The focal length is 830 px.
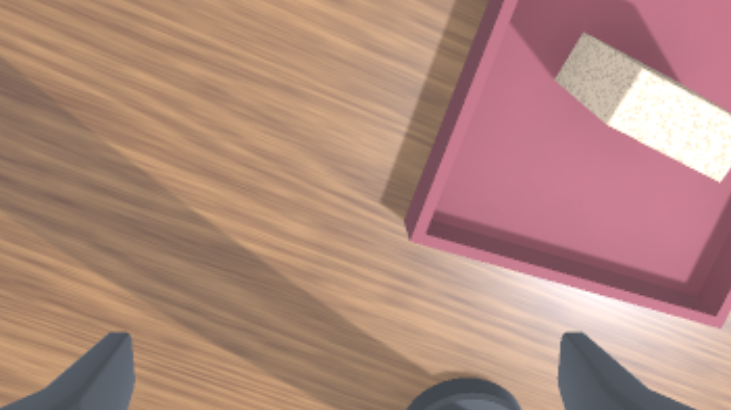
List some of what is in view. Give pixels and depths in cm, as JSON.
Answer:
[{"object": "box", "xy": [654, 109], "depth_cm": 41.7}]

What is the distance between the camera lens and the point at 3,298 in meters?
0.530

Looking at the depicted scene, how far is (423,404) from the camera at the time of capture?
0.573 meters

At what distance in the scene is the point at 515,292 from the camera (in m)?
0.559

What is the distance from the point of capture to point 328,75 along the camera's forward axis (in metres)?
0.490

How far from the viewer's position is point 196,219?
520mm

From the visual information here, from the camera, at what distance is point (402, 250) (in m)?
0.540
